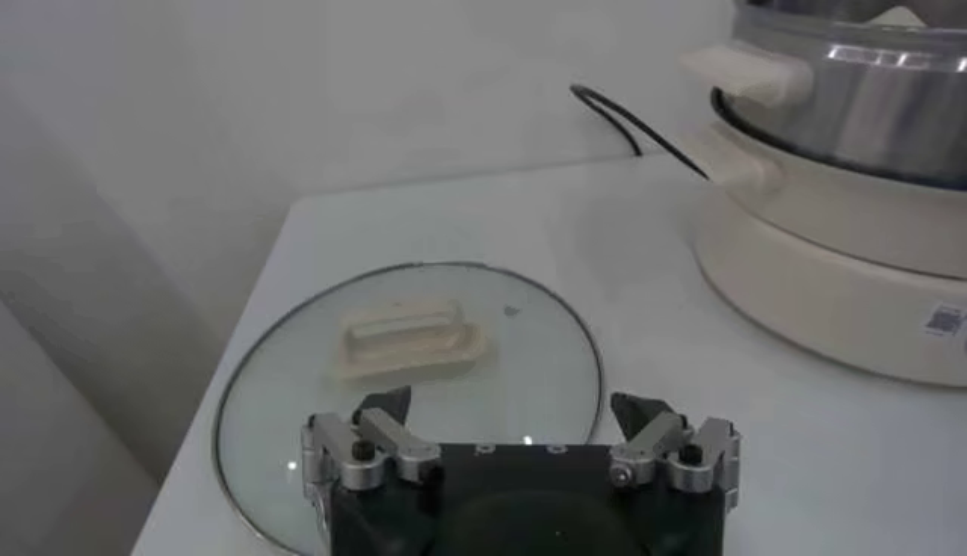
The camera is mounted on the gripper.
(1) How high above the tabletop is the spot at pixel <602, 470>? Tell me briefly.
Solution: The spot at pixel <602, 470> is 16.1 centimetres above the tabletop.
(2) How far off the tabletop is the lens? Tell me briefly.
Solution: The camera is 28.1 centimetres above the tabletop.
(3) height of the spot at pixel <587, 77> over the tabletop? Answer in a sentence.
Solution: Relative to the tabletop, the height of the spot at pixel <587, 77> is 10.8 centimetres.
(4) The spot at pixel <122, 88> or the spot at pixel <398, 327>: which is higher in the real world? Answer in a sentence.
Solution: Of the spot at pixel <122, 88> and the spot at pixel <398, 327>, the spot at pixel <122, 88> is higher.
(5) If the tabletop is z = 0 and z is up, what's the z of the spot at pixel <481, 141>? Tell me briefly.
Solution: The spot at pixel <481, 141> is 4.4 centimetres above the tabletop.
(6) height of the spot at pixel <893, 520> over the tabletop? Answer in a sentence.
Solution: Relative to the tabletop, the height of the spot at pixel <893, 520> is 0.0 centimetres.
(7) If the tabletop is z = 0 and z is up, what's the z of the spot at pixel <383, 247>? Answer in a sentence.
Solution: Measured up from the tabletop, the spot at pixel <383, 247> is at 0.0 centimetres.
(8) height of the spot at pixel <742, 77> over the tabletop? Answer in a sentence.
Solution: Measured up from the tabletop, the spot at pixel <742, 77> is at 18.8 centimetres.
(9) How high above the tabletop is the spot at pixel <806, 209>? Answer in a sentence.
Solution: Measured up from the tabletop, the spot at pixel <806, 209> is at 11.1 centimetres.
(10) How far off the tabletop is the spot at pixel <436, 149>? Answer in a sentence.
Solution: Measured up from the tabletop, the spot at pixel <436, 149> is at 4.1 centimetres.
